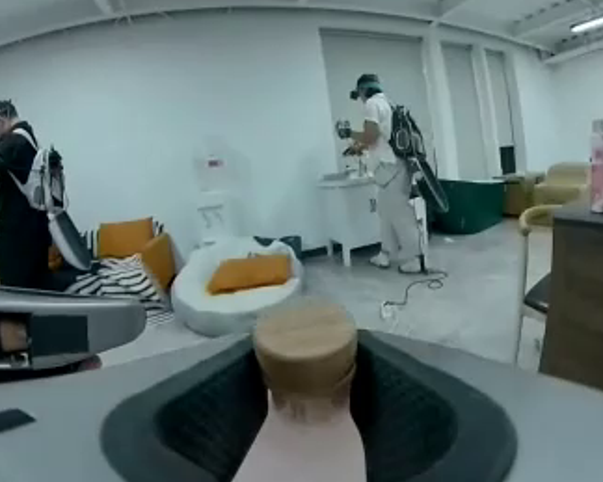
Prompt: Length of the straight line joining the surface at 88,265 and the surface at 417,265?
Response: 2.54 m

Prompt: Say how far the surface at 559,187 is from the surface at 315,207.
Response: 2.72 m

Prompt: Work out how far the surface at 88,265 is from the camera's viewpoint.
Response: 1.79 m

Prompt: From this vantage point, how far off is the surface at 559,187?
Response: 2.36 m

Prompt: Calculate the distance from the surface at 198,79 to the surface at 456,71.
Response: 3.41 m

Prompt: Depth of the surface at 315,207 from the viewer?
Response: 2.90 m

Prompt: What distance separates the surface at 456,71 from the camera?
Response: 3.16 m

